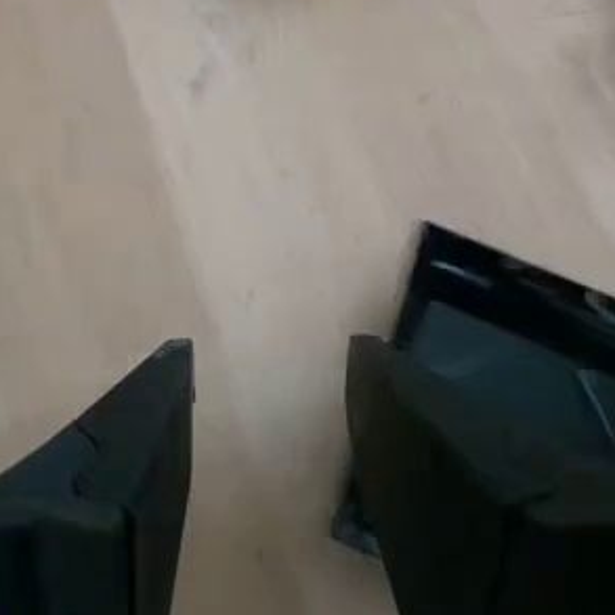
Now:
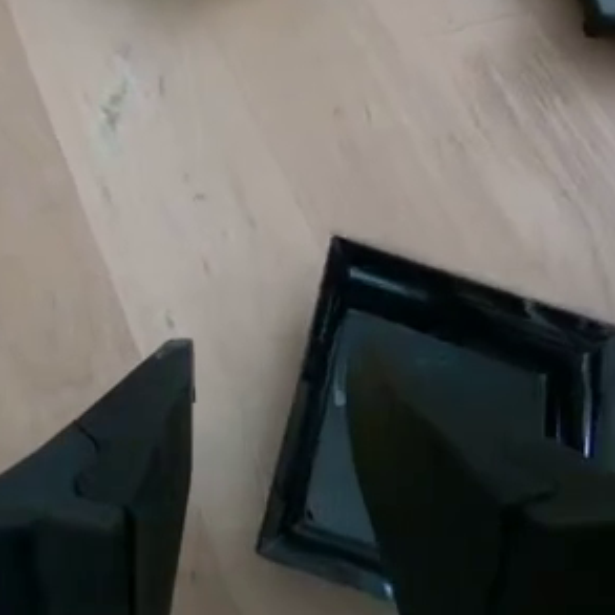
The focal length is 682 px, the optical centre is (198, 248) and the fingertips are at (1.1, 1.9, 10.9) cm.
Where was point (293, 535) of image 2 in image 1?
[361, 519]
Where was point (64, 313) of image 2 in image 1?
[142, 281]
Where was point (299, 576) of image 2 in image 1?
[368, 560]
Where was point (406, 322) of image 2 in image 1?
[489, 318]
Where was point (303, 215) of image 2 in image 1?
[386, 199]
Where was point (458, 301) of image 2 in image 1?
[544, 298]
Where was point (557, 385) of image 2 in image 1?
out of view
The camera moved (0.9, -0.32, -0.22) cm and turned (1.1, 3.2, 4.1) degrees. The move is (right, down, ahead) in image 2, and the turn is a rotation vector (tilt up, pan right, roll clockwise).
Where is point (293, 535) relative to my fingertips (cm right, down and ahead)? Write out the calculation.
Match in image 1: (361, 519)
Lens distortion: small
Corrected for the turn = (361, 519) rotated by (-1.1, -3.2, -4.1) degrees = (342, 520)
Parallax in x = 342 - 293 = 49 px
Pixels from centre = 342 - 198 = 144 px
Depth = (focal length * move right - pixels from centre * move ahead) / parallax = (682 * 0.9 - 144 * (-0.22)) / 49 = (613.8 - (-31.68)) / 49 = 645.48 / 49 = 13.2 cm
Right of the camera = (x - centre x) * depth / focal length = (293 - 198) * 13.2 / 682 = 1.8 cm
Down from the camera = (y - centre y) * depth / focal length = (535 - 248) * 13.2 / 682 = 5.6 cm
Offset = (right, down, depth) - fingertips = (1.8, 5.6, 13.2) - (1.1, 1.9, 10.9) = (0.7, 3.7, 2.3) cm
Between the fingers? no
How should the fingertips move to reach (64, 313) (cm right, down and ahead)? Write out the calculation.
Match in image 1: (142, 281)
Lens distortion: small
Corrected for the turn = (142, 281) rotated by (-1.1, -3.2, -4.1) degrees = (106, 300)
Parallax in x = 106 - 64 = 42 px
Pixels from centre = 106 - 198 = -92 px
Depth = (focal length * move right - pixels from centre * move ahead) / parallax = (682 * 0.9 - (-92) * (-0.22)) / 42 = (613.8 - 20.24) / 42 = 593.56 / 42 = 14.1 cm
Right of the camera = (x - centre x) * depth / focal length = (64 - 198) * 14.1 / 682 = -2.8 cm
Down from the camera = (y - centre y) * depth / focal length = (313 - 248) * 14.1 / 682 = 1.3 cm
Offset = (right, down, depth) - fingertips = (-2.8, 1.3, 14.1) - (1.1, 1.9, 10.9) = (-3.9, -0.6, 3.2) cm
Between the fingers? no
